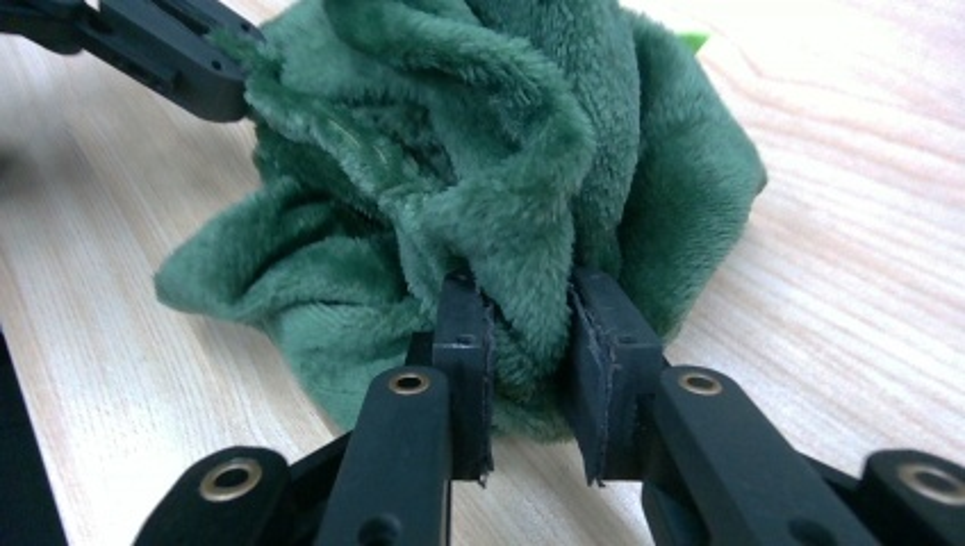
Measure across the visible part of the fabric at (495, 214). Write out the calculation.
Real size ≈ 12.2 cm
Edge pixels: (247, 199), (740, 229)
Size in pixels = √((740 - 247)² + (229 - 199)²) = 494 px
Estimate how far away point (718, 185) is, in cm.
10.7
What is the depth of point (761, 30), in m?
0.178
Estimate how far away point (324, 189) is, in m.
0.136
